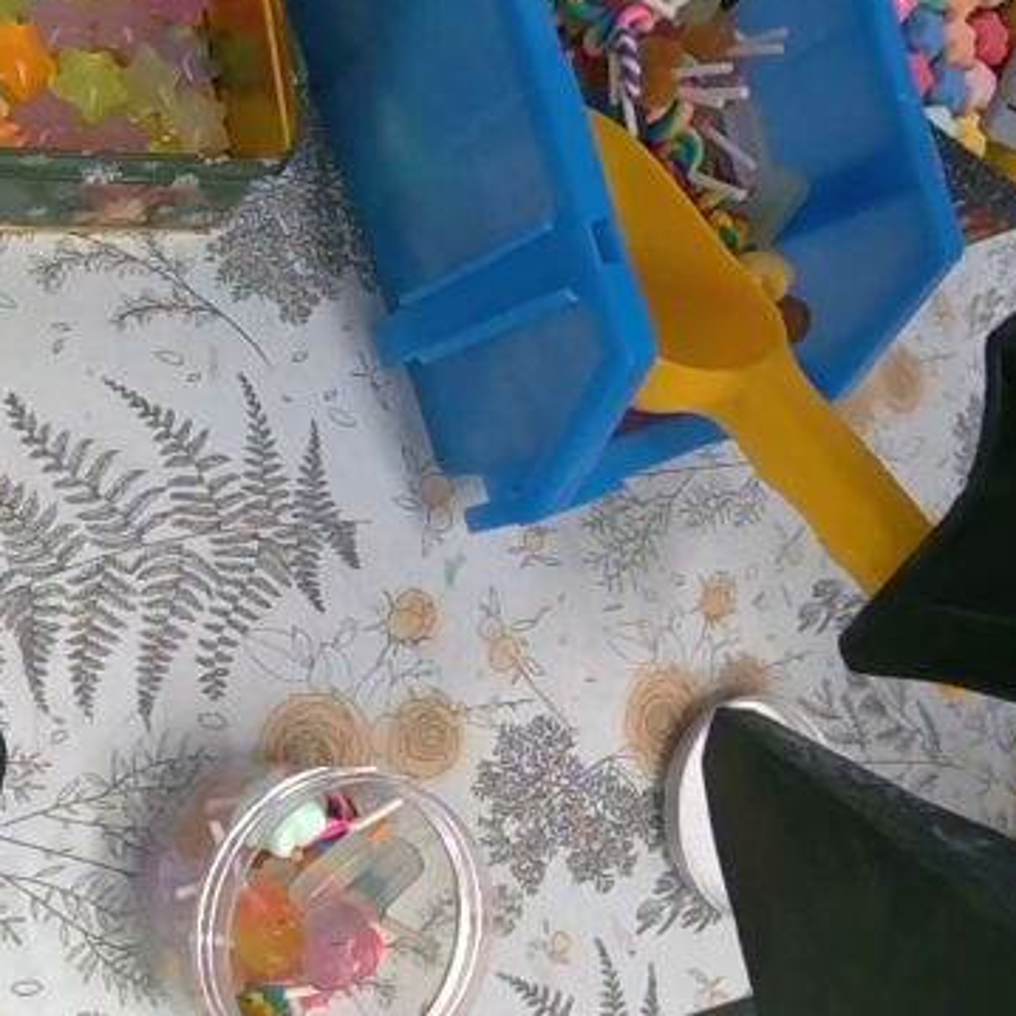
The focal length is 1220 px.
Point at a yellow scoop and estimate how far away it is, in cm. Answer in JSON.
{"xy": [725, 372], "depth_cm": 35.4}
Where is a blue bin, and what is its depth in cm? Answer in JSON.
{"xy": [516, 329], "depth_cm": 34.2}
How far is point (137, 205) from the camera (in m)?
0.339
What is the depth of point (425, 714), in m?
0.401
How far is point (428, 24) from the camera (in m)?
0.337
